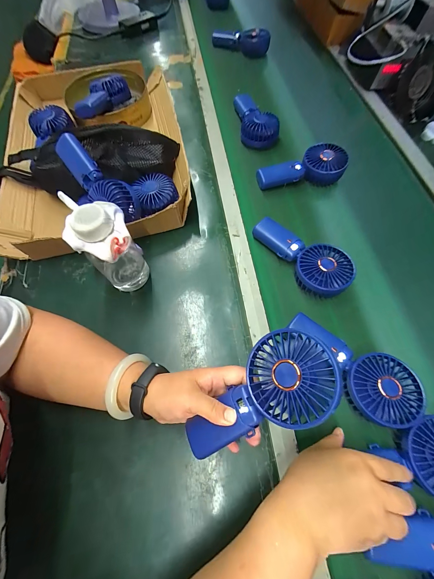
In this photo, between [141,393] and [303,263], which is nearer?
[141,393]

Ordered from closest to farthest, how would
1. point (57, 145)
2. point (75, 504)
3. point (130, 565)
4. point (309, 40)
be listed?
point (130, 565)
point (75, 504)
point (57, 145)
point (309, 40)

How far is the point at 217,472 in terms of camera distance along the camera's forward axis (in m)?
0.287

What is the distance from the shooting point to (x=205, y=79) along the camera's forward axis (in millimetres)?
655

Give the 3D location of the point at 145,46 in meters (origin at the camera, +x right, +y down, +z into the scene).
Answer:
(-0.220, -0.743, 0.723)

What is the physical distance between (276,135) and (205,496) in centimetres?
67.2

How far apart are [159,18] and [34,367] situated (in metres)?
1.093

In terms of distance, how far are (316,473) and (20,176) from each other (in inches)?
26.04

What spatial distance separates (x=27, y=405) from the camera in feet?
0.970

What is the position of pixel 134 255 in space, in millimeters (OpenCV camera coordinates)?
(-131, -54, 377)

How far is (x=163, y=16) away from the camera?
0.758 meters

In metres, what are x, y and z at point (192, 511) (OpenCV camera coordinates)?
(-0.028, 0.258, 0.274)

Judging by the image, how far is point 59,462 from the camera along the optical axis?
29.5 centimetres

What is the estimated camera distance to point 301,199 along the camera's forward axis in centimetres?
50.9

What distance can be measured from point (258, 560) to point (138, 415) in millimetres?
169

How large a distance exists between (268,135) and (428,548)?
681 millimetres

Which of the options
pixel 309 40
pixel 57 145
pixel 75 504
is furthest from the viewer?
pixel 309 40

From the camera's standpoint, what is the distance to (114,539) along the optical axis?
26.7 cm

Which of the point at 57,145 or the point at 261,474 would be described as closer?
the point at 261,474

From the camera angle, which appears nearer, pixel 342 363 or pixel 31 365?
pixel 31 365

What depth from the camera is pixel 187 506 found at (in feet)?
0.906

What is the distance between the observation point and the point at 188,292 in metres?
0.393

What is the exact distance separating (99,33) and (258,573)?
117.0cm
